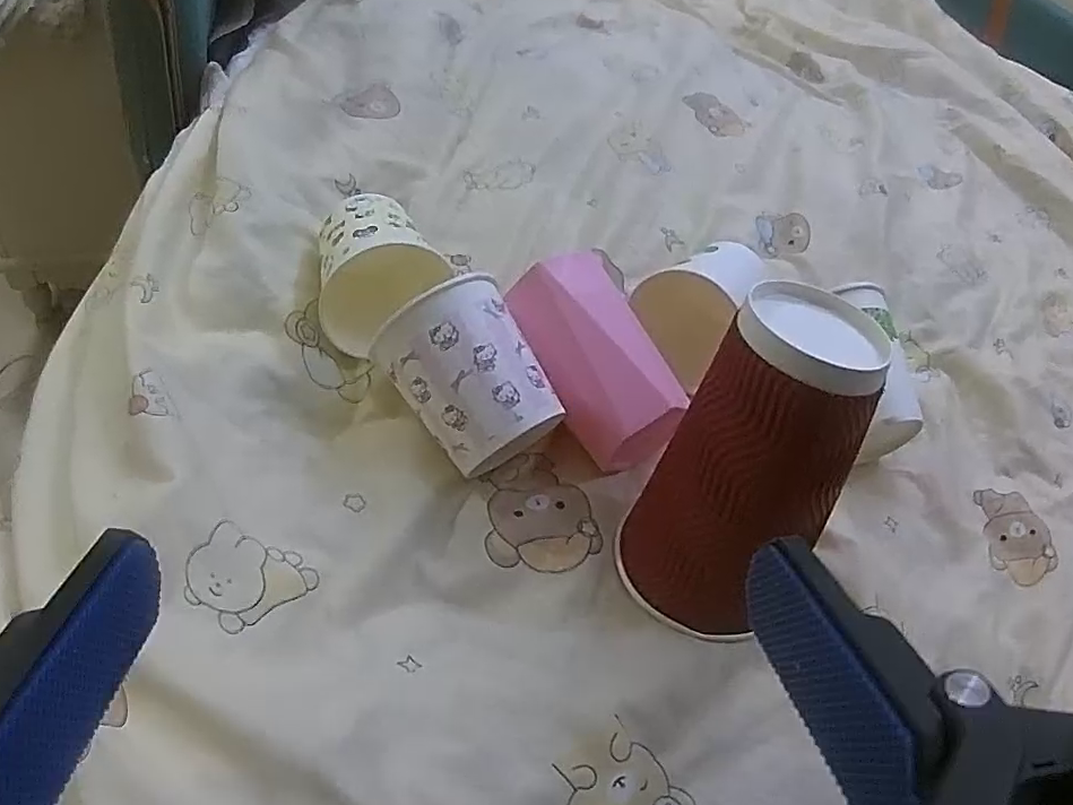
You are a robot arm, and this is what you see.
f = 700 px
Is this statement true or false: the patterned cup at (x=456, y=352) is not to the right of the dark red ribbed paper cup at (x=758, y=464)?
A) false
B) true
B

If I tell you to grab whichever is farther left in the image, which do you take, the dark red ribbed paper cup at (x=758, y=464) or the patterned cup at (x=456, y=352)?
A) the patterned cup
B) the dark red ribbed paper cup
A

